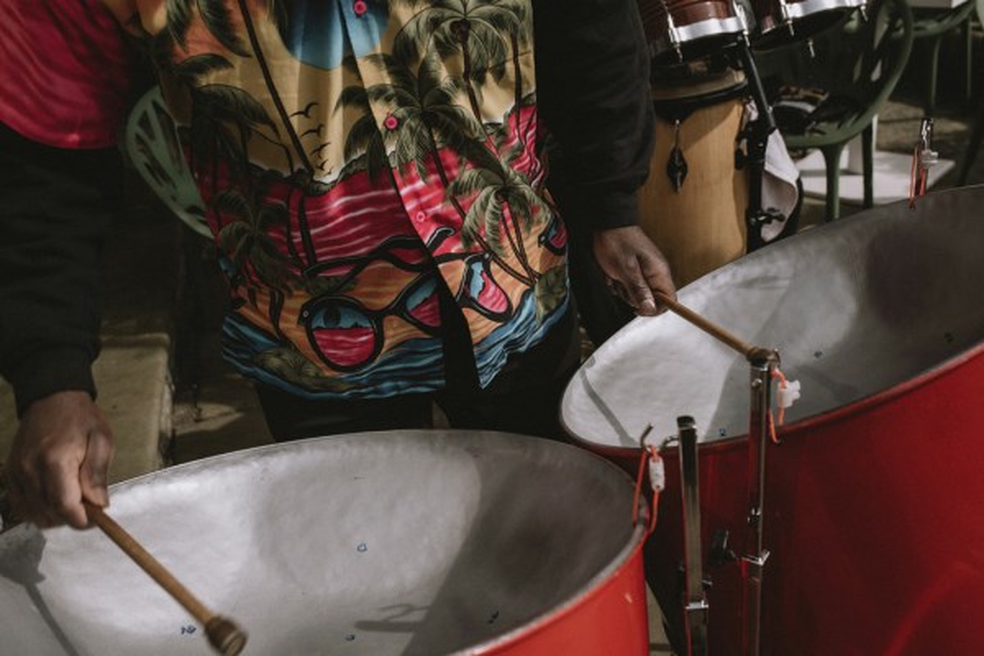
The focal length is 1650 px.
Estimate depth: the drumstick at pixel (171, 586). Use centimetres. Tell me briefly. About 156 cm.
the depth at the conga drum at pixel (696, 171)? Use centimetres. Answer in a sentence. Its depth is about 337 cm.
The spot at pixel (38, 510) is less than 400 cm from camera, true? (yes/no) yes
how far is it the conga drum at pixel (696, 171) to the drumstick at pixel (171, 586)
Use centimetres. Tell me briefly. Best guess: 202 cm.
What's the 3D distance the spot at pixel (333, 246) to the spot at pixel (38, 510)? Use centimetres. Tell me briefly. Around 42 cm.
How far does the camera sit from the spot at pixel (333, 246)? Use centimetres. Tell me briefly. Maybe 181 cm.
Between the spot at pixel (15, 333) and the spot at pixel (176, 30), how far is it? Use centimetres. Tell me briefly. ~37 cm
